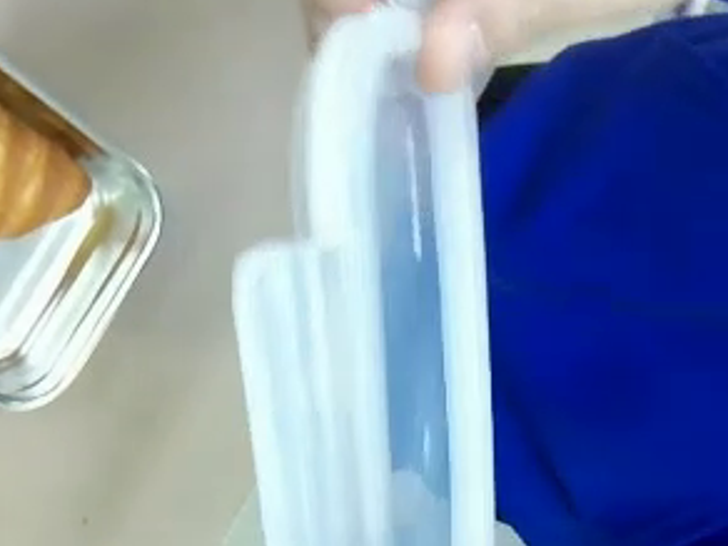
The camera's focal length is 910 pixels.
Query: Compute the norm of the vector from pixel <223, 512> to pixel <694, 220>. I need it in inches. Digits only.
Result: 11.6
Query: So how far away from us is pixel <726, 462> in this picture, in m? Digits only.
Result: 0.416
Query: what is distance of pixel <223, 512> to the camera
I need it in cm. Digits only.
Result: 48.4
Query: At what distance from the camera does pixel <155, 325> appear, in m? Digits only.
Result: 0.449
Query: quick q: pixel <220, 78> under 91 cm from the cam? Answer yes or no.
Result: yes
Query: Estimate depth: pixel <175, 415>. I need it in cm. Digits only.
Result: 46.1
